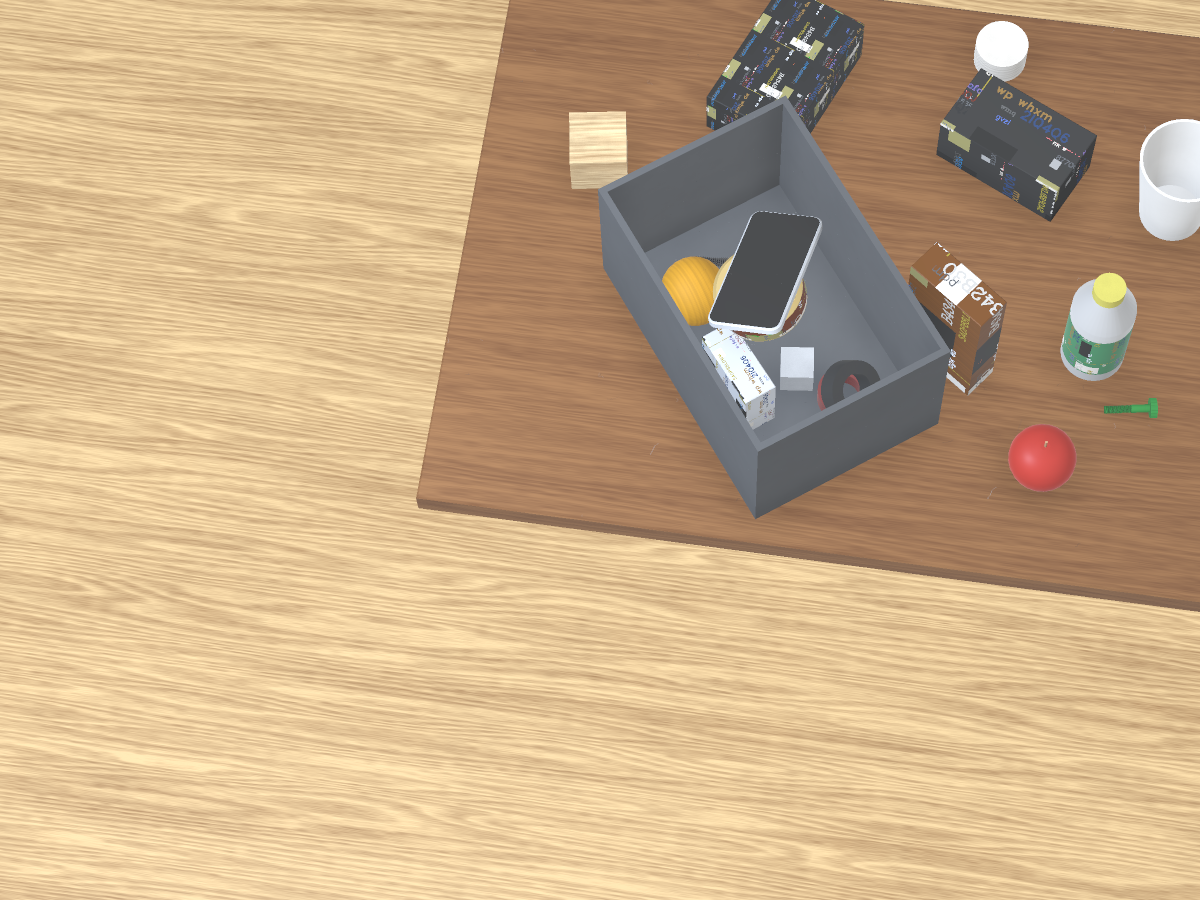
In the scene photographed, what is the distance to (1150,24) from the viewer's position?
4.244 m

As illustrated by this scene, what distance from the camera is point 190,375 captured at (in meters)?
4.096

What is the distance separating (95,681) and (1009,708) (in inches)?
44.55

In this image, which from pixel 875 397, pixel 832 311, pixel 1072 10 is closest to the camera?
pixel 875 397

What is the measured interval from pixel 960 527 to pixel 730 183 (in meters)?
0.400

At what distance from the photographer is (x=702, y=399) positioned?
2949mm

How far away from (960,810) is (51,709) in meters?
1.127

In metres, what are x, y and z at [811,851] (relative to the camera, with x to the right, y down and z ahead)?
(0.256, 0.485, 3.833)

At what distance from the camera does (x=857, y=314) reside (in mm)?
3061

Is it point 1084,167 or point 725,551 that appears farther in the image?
point 725,551

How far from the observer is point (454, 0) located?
14.081 feet

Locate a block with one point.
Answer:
[597, 148]

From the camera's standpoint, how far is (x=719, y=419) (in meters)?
2.921

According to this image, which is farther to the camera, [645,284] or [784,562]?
[784,562]

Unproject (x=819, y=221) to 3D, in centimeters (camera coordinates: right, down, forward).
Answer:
(20.5, -21.3, 295.5)

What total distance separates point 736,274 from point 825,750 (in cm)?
109.8

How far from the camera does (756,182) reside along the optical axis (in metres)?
3.084

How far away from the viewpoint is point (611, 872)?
3831mm
